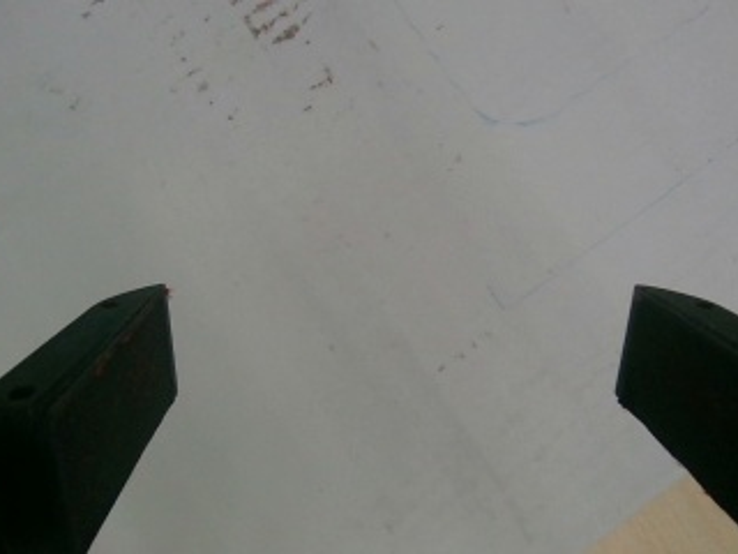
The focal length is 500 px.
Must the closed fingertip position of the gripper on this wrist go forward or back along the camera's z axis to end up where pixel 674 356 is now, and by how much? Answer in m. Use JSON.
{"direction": "back", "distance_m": 0.028}

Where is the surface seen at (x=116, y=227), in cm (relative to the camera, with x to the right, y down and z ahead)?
(-13.1, -2.6, 25.4)

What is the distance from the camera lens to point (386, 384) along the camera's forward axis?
0.847 ft

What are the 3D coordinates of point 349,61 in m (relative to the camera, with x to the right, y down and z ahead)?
(-0.011, -0.118, 0.274)

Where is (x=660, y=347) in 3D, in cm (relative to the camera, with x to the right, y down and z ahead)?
(5.0, 1.2, 8.8)

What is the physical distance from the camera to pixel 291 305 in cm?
25.8

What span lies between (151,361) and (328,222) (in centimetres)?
18.5

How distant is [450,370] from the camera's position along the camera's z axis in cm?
26.2

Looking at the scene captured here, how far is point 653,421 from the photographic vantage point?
91 mm

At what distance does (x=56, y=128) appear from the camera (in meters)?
0.256

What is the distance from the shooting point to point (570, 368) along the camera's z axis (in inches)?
10.54

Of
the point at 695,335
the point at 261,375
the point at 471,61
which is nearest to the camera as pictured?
the point at 695,335

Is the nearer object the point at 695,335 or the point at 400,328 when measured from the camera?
the point at 695,335

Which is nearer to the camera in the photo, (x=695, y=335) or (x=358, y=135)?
(x=695, y=335)

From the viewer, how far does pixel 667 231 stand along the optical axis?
0.921ft

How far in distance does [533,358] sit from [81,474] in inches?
9.39

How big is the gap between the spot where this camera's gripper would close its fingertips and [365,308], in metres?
0.149

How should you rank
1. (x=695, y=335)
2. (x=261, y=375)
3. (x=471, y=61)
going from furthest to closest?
(x=471, y=61) → (x=261, y=375) → (x=695, y=335)

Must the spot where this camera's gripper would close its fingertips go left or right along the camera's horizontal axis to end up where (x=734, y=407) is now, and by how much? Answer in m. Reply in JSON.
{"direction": "right", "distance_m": 0.048}

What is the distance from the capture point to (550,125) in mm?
281

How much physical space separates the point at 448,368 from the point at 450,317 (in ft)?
0.086

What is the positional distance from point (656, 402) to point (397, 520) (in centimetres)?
19.4

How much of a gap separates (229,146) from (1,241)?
0.415 feet

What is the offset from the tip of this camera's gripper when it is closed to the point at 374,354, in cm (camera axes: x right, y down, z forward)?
(-0.1, 3.3, 14.7)

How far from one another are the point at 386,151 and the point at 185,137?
0.107 meters

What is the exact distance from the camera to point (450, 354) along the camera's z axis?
263 mm
